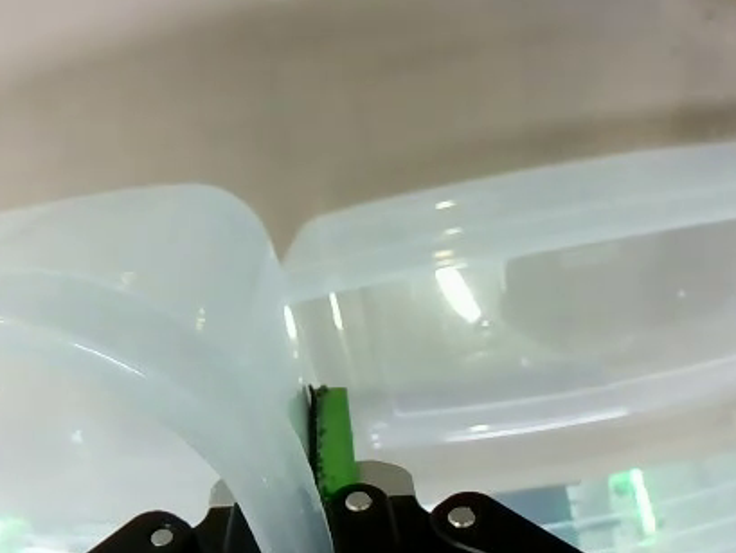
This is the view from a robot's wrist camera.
pixel column 359, row 218 to pixel column 436, row 375 dist (m): 0.11
pixel column 436, row 375 or pixel column 337, row 235 in front: pixel column 337, row 235
pixel column 727, row 20 z distance from camera (m): 0.26
